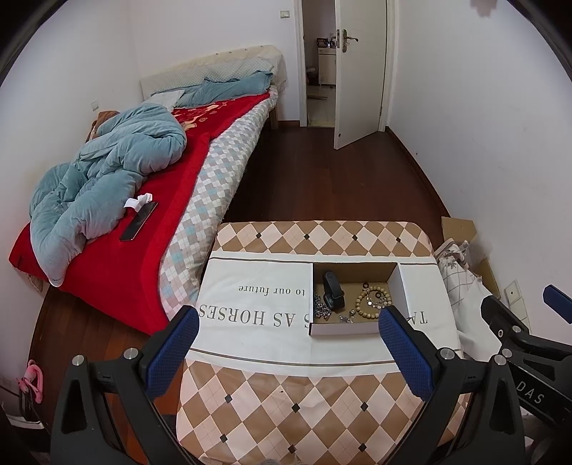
From the camera's viewpoint, the farther of the point at (321, 140) and the point at (438, 167) is the point at (321, 140).
The point at (279, 301) is at a depth of 44.0 cm.
The point at (361, 259) and the point at (256, 425) differ in depth, and the closer of them is the point at (256, 425).
Seen from the camera, the point at (381, 180) lies at a depth of 145.9 cm.
